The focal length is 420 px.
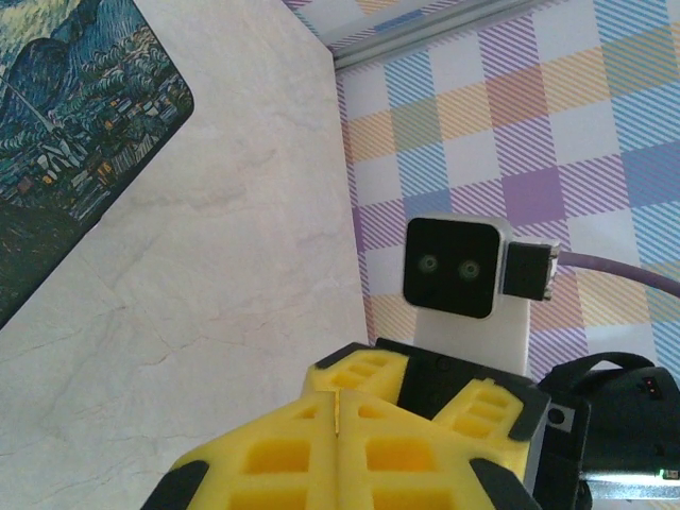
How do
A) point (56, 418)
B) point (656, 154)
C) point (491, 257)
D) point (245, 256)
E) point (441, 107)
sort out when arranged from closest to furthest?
1. point (491, 257)
2. point (56, 418)
3. point (245, 256)
4. point (656, 154)
5. point (441, 107)

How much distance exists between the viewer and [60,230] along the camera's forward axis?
18.3 cm

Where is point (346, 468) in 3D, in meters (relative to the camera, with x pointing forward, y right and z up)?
(0.061, 0.002, -0.031)

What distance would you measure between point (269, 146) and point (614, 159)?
0.536 meters

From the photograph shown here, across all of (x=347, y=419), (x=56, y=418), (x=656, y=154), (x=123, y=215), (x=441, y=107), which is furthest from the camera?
(x=441, y=107)

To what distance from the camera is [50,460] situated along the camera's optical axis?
244 millimetres

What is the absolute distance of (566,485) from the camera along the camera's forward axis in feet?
0.500

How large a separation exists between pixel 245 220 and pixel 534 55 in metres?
0.583

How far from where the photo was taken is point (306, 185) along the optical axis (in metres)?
0.600

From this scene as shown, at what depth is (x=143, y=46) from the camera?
0.790 ft

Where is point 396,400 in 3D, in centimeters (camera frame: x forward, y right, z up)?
(16.5, 2.5, -5.7)

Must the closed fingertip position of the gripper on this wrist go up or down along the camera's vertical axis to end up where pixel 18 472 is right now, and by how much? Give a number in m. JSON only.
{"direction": "down", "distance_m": 0.084}

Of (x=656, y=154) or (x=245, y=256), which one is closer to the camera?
(x=245, y=256)

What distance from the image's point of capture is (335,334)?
2.019 ft

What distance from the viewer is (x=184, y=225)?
0.369 meters

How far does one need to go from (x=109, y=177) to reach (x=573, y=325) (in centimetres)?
69.3

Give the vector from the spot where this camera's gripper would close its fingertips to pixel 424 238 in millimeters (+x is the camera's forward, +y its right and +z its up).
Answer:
(87, 38, 43)

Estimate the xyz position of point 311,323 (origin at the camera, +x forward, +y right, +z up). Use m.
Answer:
(0.555, -0.029, -0.089)

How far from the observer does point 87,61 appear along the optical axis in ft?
0.677

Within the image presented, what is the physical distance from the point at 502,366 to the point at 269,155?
416 millimetres

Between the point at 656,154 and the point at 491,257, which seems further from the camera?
the point at 656,154

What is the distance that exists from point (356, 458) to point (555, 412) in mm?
139

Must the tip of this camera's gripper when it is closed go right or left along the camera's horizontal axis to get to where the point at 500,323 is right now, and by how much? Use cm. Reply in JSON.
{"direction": "right", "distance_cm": 6.7}

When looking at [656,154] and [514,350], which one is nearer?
[514,350]

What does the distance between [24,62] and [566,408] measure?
10.62 inches

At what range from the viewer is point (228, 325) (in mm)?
404

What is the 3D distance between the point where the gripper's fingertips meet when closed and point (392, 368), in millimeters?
69
